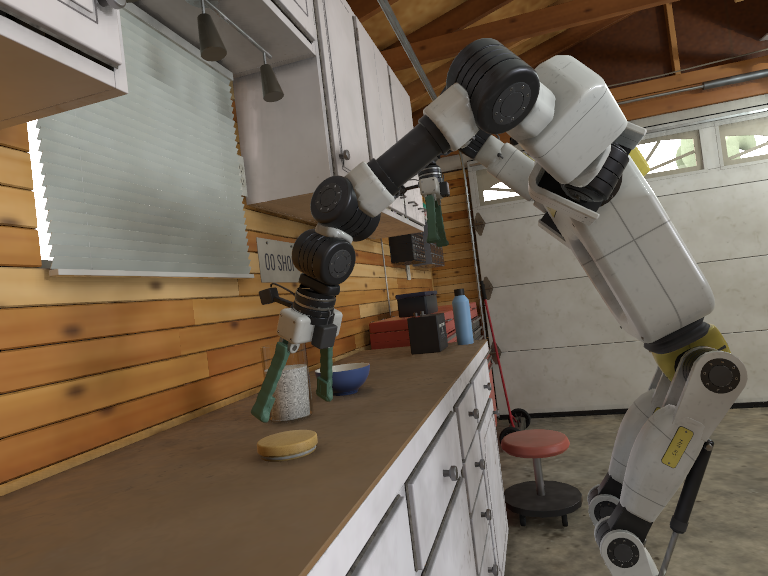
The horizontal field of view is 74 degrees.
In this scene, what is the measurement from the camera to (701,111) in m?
3.935

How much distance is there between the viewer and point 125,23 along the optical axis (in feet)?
3.831

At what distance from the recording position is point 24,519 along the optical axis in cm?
68.6

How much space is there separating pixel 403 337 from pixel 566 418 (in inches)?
91.01

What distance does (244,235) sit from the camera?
1.552m

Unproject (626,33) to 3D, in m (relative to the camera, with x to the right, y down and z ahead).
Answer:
(1.958, -2.055, 4.106)

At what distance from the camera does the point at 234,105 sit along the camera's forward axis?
1.637 m

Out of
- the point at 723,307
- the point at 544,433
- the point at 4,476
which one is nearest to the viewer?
the point at 4,476

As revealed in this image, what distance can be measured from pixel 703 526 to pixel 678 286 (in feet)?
5.585

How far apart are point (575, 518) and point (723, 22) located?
387.5cm

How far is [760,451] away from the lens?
9.702ft

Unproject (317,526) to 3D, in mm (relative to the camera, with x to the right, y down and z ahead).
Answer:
(-72, 260, 553)

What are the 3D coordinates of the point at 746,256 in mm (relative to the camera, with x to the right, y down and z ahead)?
(2724, -237, 3821)

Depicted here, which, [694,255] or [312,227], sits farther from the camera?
[694,255]

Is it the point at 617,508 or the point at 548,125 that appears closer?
the point at 548,125

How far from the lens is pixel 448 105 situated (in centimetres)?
70.8

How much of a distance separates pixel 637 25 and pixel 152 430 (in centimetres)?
459.3

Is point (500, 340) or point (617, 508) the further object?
point (500, 340)

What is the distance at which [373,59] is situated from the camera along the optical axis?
215.9 cm

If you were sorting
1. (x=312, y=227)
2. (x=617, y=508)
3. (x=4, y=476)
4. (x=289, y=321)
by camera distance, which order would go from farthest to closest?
(x=312, y=227)
(x=617, y=508)
(x=4, y=476)
(x=289, y=321)

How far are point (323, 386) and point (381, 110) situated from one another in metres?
1.611

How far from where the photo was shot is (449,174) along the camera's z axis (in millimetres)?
4490

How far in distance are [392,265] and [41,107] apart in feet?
8.427
